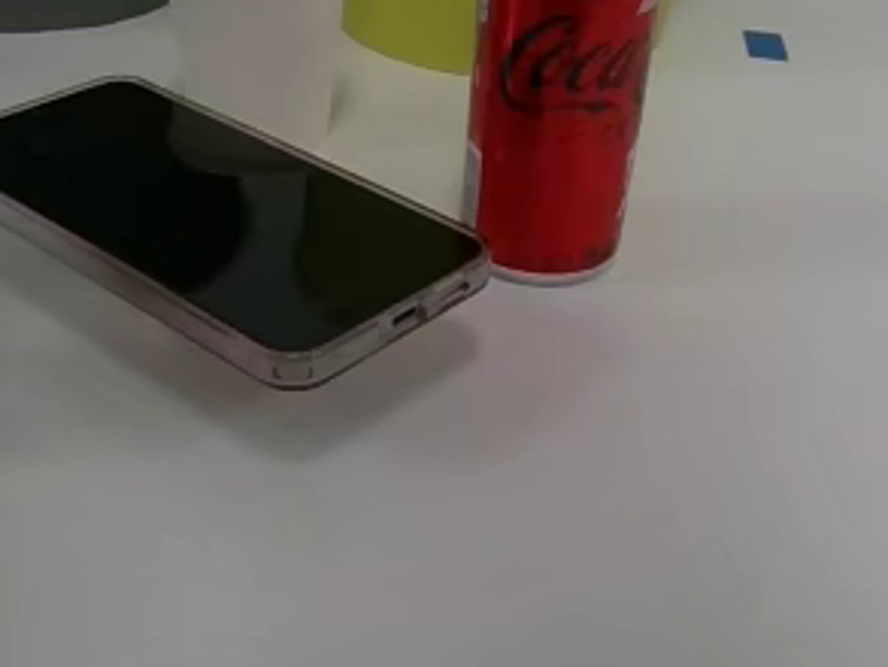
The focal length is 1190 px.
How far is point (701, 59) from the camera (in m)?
0.549
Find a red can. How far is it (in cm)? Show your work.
Position in the image: (568, 89)
Endpoints: (470, 79), (645, 98)
Apparent size = √((645 - 470)² + (98 - 79)²) = 176 px
Real size ≈ 5.1 cm
Distance from the camera = focal length · real size / apparent size = 1190 · 5.1 / 176 = 34.5 cm
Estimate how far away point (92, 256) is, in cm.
30.3
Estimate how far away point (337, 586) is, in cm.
26.7
